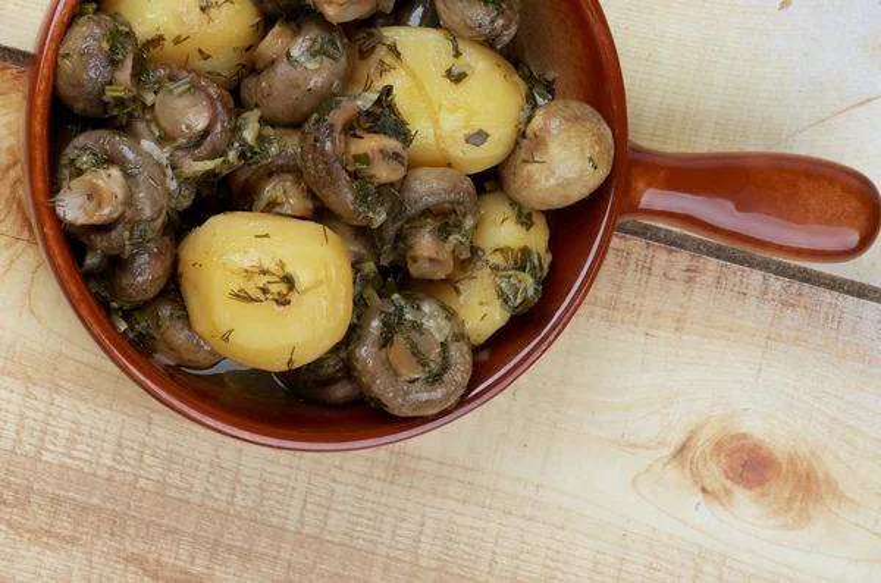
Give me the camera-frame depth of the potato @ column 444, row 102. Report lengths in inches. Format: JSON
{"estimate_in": 17.8}

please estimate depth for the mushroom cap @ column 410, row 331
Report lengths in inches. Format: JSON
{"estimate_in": 17.5}

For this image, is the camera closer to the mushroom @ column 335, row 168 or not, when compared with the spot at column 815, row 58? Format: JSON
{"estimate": true}

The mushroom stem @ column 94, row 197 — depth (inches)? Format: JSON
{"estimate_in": 16.1}

